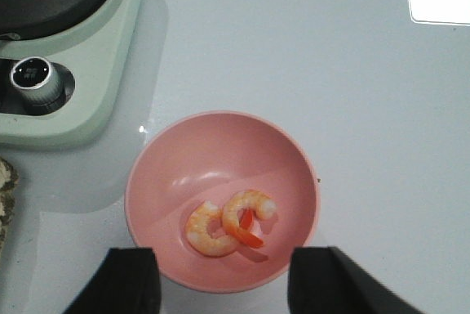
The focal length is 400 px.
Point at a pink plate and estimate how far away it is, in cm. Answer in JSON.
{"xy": [214, 154], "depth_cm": 33.3}
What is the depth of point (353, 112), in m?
0.375
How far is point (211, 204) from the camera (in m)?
0.323
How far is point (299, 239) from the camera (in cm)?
28.6
